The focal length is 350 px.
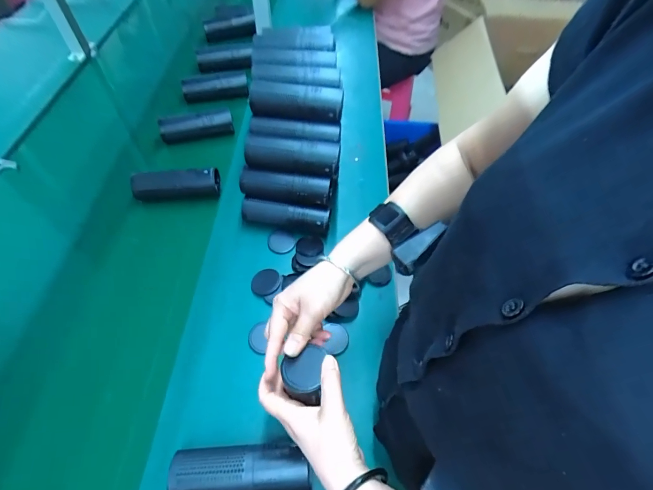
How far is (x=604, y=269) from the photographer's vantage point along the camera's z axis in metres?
0.153

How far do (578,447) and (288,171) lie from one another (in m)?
0.547

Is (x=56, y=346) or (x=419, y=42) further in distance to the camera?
(x=419, y=42)

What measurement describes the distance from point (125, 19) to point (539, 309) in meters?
2.280

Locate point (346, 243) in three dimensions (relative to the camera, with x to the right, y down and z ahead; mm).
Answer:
(23, -1, 406)

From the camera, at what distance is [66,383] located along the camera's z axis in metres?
0.572

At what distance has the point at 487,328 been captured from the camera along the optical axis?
0.190 metres

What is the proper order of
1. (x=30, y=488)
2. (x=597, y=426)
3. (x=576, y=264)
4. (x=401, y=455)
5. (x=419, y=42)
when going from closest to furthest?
(x=597, y=426)
(x=576, y=264)
(x=401, y=455)
(x=30, y=488)
(x=419, y=42)

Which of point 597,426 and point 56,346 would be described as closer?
point 597,426

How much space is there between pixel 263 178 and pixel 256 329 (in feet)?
0.856

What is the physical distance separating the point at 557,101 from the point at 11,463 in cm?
80.3

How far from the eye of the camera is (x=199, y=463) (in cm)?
42.2

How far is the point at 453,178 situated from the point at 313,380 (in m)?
0.266

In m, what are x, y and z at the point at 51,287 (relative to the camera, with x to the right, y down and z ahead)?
(-0.475, 0.073, 0.604)

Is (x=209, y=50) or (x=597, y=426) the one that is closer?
(x=597, y=426)

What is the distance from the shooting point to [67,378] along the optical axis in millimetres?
573

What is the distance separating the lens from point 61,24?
0.947 meters

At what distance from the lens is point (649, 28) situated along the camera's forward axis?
7.09 inches

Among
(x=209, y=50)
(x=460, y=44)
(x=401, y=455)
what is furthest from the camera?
(x=460, y=44)

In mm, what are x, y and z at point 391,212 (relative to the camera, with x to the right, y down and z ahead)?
(74, -37, 400)

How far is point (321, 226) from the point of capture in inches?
25.94

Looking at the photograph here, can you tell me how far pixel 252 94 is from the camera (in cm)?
60.0

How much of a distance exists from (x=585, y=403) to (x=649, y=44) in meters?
0.180
